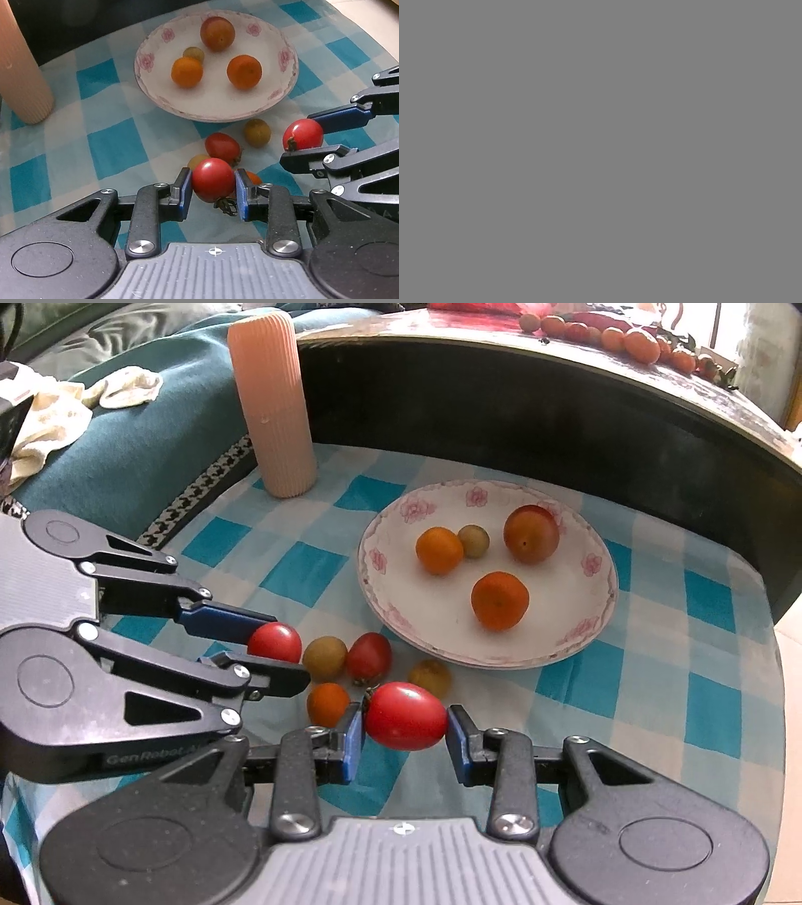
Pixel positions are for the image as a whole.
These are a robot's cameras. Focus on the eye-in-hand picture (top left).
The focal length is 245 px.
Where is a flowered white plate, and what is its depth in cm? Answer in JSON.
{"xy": [150, 61], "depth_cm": 27.2}
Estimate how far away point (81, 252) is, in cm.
5.1
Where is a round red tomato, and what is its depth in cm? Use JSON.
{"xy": [212, 179], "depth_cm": 13.9}
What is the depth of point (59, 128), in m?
0.241
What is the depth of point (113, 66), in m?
0.298
